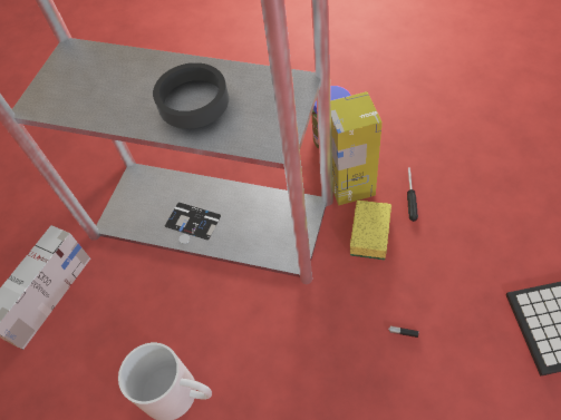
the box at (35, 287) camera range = 87.3 cm.
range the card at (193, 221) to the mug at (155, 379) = 27.1 cm.
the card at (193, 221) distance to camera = 98.4 cm.
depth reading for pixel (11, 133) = 75.2 cm.
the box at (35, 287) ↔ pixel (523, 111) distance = 92.2 cm.
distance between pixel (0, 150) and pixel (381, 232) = 76.5 cm.
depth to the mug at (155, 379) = 85.0 cm.
